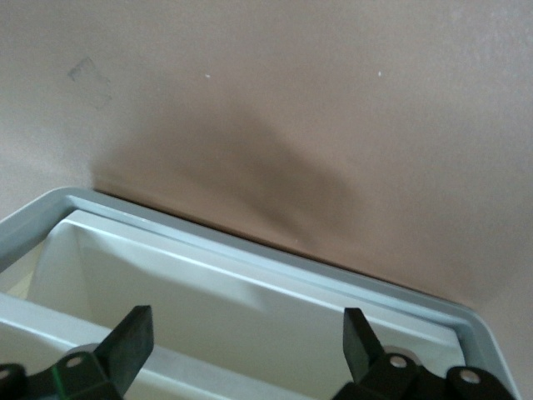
How far is the drawer at 251,283 beyond where the jaws currently end, along the gripper axis?

In the gripper's forward direction, the gap from the tips to the drawer at 251,283 measures 2.8 cm.

